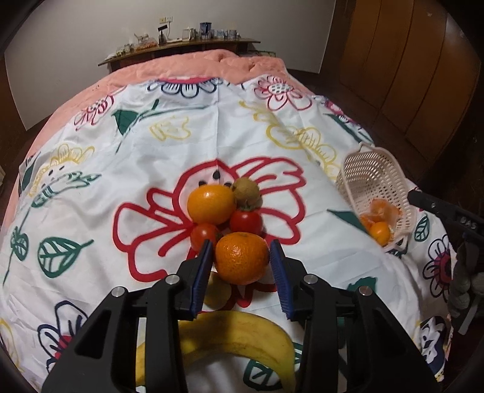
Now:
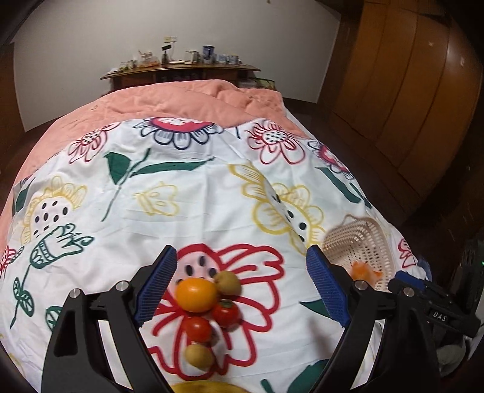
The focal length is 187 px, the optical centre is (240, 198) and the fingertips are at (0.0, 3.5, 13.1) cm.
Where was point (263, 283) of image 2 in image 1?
[284, 192]
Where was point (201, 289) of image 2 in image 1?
[216, 194]
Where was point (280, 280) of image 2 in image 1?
[303, 188]
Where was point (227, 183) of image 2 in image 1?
[238, 113]
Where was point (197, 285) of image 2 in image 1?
[212, 191]
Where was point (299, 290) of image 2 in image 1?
[324, 199]
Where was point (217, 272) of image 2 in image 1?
[233, 184]
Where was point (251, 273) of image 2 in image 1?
[271, 182]
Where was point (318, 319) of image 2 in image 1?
[352, 230]
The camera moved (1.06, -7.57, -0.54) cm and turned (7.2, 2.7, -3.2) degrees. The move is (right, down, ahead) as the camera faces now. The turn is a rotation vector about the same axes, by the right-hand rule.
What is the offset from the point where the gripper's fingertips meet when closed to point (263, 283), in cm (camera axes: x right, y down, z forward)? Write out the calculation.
In image 1: (284, 192)
Lens distortion: too large to triangulate
Depth ≈ 19.1 cm
Right of the camera ≈ 2.5 cm
Down from the camera ≈ 9.5 cm
Offset = (right, down, depth) - fingertips = (2.5, 9.5, 19.1) - (0.0, 3.5, 13.1) = (2.5, 6.0, 6.0) cm
If I closed now, would that point be between the fingertips? no
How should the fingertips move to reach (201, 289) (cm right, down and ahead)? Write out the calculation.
In image 1: (216, 194)
Lens distortion: too large to triangulate
Depth ≈ 16.6 cm
Right of the camera ≈ -3.9 cm
Down from the camera ≈ 9.0 cm
Offset = (right, down, depth) - fingertips = (-3.9, 9.0, 16.6) - (0.0, 3.5, 13.1) = (-3.9, 5.5, 3.5) cm
If I closed now, would that point be between the fingertips? no
